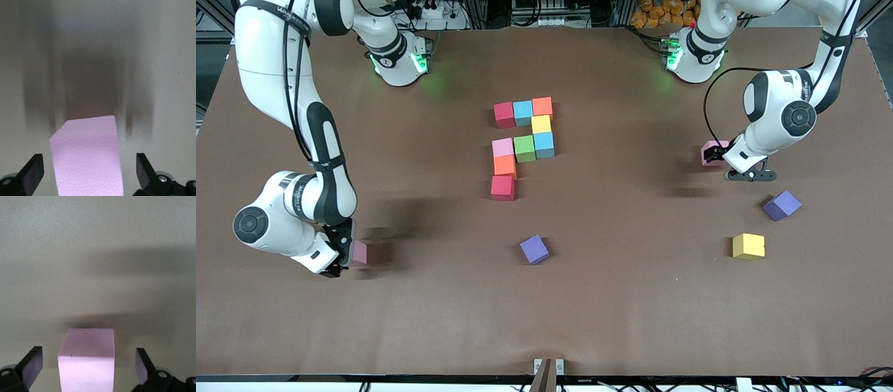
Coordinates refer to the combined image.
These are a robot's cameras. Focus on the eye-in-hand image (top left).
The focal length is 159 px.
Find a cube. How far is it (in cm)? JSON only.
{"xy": [87, 157], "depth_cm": 13.6}
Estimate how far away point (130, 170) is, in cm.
20.2
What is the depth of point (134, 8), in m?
0.174
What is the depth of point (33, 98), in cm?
19.1
